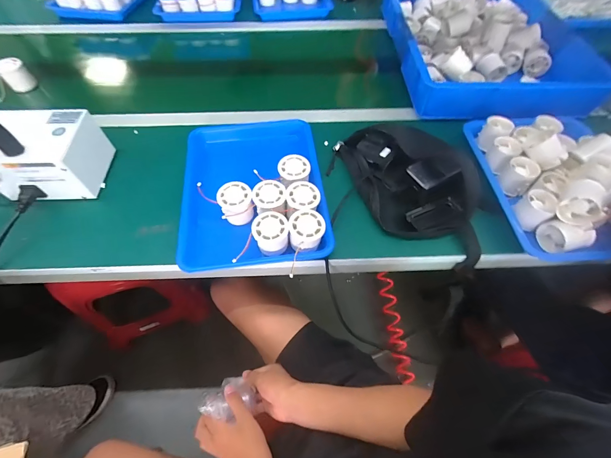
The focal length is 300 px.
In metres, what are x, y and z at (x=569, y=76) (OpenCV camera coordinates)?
(0.685, -0.394, 0.777)

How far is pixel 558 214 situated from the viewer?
1.620ft

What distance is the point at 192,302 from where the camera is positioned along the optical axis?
42.70 inches

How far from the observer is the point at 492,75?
760 millimetres

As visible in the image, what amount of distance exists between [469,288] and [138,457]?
99.1cm

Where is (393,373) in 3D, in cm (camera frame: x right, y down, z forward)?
(29.9, 49.1, 101.9)

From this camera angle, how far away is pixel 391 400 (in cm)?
42.2

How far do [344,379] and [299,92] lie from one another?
1.653m

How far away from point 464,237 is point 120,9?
3.867 feet

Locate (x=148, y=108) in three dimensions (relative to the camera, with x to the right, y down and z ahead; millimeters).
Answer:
(-1196, -914, 2284)

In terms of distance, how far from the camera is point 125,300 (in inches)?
38.95

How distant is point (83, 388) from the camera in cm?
91.1

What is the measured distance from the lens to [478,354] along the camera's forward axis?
1.028 meters

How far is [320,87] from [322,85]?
0.022m

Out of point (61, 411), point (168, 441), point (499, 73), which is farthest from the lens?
point (168, 441)

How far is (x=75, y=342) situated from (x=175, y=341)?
0.308 m

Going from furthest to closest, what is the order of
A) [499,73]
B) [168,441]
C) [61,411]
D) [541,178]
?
[168,441]
[61,411]
[499,73]
[541,178]

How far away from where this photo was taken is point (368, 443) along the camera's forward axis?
40.3 centimetres

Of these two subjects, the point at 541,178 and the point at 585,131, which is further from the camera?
the point at 585,131

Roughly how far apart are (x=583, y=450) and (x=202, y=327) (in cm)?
110.3

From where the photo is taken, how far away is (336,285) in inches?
48.76

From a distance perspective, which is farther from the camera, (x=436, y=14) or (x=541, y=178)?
(x=436, y=14)

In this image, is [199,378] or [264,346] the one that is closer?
[264,346]
